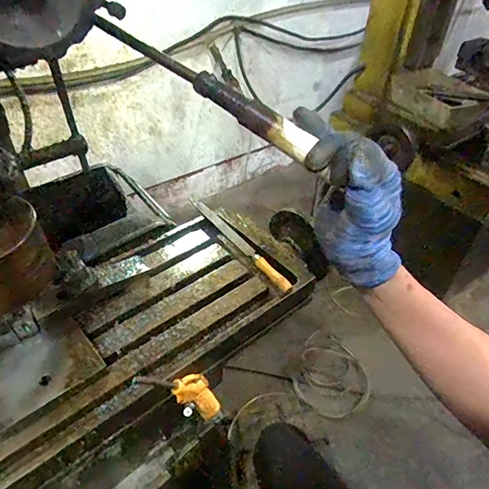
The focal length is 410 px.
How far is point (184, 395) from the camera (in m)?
0.516
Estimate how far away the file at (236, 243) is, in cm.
69.1
